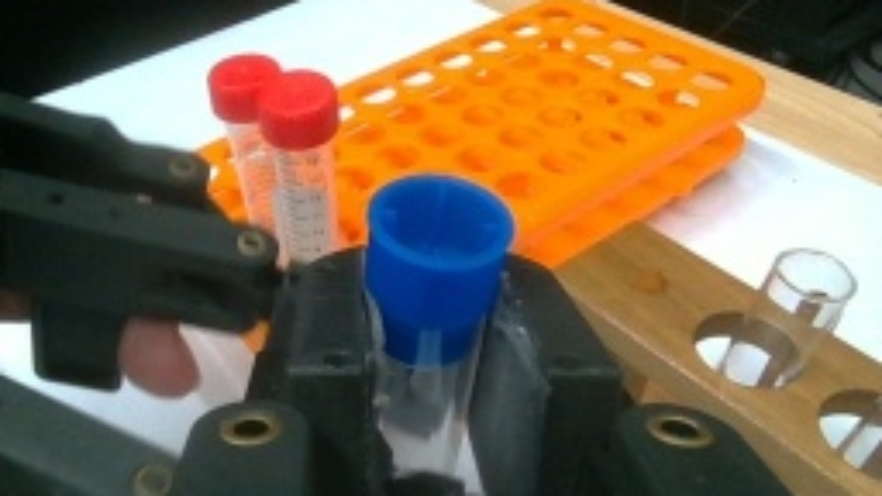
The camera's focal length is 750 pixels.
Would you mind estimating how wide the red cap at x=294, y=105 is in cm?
Width-wise, the red cap at x=294, y=105 comes in at 1.9 cm.
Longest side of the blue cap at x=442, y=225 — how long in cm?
The span of the blue cap at x=442, y=225 along its longest direction is 1.9 cm.
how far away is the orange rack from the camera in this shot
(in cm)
The orange rack lies at roughly 31.0 cm from the camera.
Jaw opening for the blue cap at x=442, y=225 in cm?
The physical width of the blue cap at x=442, y=225 comes out to 1.3 cm.
